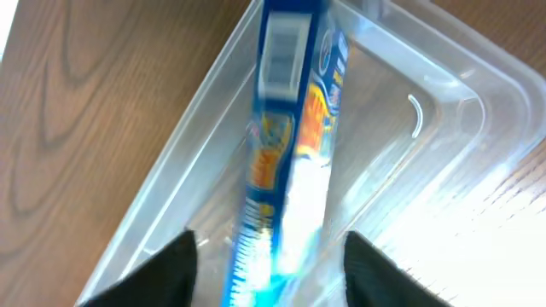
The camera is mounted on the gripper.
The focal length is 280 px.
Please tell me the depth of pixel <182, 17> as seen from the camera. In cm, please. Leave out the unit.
24.8

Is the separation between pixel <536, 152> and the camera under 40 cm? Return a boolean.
True

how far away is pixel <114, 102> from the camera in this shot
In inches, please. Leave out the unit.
11.1

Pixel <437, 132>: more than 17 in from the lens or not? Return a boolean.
False

